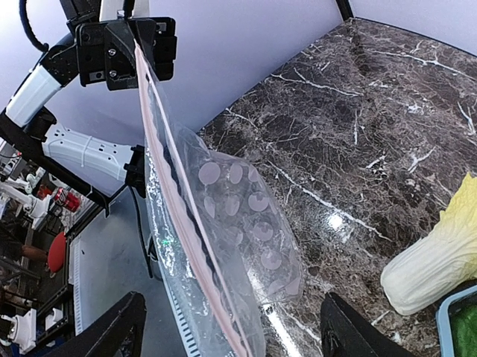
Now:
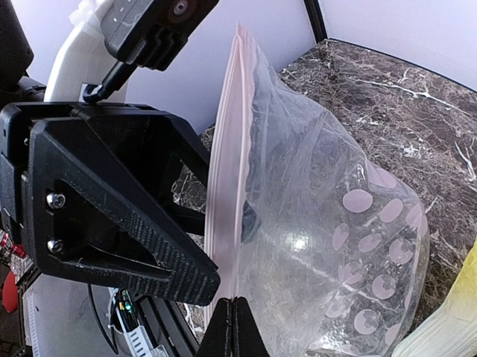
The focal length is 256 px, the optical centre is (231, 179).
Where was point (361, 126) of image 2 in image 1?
[372, 88]
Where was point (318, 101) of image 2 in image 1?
[338, 69]
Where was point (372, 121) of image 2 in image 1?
[382, 84]
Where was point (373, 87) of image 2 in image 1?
[387, 57]
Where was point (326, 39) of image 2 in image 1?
[351, 17]
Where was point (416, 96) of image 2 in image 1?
[425, 63]
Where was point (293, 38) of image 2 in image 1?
[320, 17]
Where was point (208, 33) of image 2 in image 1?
[242, 13]
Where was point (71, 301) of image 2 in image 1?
[115, 240]
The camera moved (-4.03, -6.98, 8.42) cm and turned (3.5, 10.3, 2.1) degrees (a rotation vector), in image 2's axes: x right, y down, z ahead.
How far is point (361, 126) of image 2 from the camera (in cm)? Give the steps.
Match in image 1: (372, 88)
Lens distortion: too large to triangulate
Depth by eye ≈ 42.7 cm
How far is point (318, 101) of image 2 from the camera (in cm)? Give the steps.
Match in image 1: (338, 69)
Lens distortion: too large to triangulate
Depth by eye ≈ 50.6 cm
